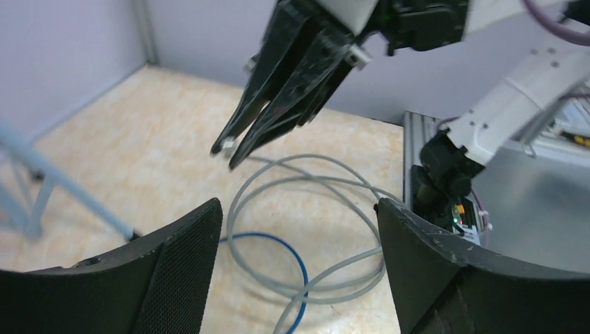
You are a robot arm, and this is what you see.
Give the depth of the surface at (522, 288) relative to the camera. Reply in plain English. The distance between the camera and the surface at (522, 288) comes out to 5.3 cm.
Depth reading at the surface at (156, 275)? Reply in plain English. The surface at (156, 275) is at a depth of 8.1 cm.
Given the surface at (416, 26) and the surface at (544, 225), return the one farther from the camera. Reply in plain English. Seen from the camera, of the surface at (416, 26) and the surface at (544, 225) the further one is the surface at (544, 225).
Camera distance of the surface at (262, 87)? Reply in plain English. The distance between the camera and the surface at (262, 87) comes out to 22.2 cm.
